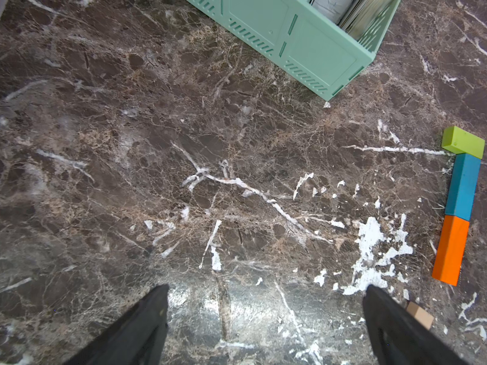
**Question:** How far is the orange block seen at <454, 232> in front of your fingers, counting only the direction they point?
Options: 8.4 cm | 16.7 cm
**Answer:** 16.7 cm

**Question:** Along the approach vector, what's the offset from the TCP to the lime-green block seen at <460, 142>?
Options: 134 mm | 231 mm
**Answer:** 231 mm

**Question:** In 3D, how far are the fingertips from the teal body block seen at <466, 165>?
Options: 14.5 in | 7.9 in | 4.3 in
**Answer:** 14.5 in

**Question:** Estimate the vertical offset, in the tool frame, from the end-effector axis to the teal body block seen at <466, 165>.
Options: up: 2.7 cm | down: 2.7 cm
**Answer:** down: 2.7 cm

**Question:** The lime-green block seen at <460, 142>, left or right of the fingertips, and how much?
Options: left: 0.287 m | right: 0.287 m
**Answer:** right: 0.287 m

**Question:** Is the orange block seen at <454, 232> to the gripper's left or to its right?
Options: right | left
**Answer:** right

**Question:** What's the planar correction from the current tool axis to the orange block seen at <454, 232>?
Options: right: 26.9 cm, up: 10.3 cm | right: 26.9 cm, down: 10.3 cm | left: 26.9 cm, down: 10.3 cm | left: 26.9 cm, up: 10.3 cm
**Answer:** right: 26.9 cm, down: 10.3 cm

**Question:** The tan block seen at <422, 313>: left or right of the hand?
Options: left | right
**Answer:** right

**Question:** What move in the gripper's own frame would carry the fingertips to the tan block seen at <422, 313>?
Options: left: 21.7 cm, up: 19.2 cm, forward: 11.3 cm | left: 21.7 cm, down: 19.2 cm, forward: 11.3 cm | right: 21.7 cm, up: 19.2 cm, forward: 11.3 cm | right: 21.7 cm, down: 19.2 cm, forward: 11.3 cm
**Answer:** right: 21.7 cm, down: 19.2 cm, forward: 11.3 cm

